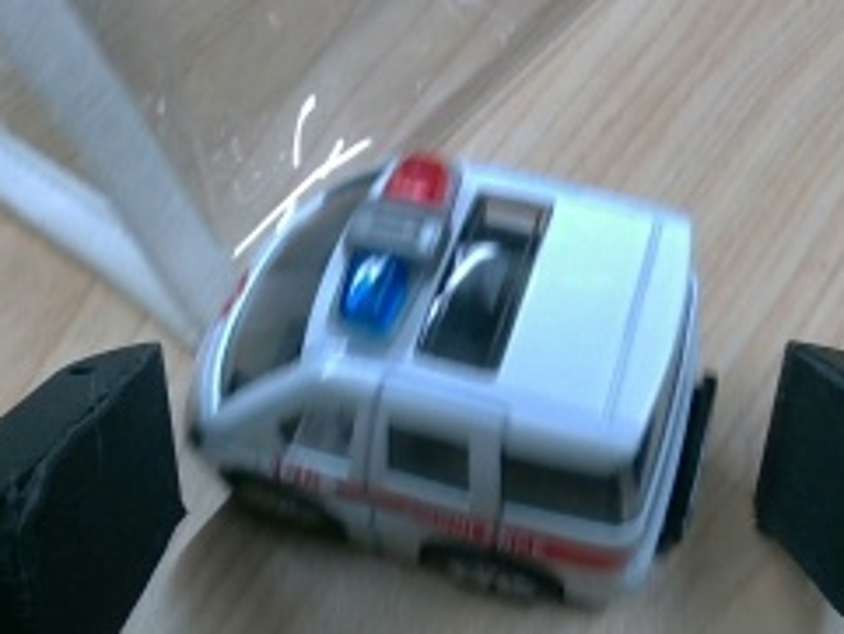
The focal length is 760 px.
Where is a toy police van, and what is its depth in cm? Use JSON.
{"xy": [453, 404], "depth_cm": 7.3}
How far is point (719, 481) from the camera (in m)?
0.104
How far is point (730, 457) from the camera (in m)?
0.106
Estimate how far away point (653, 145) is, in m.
0.131
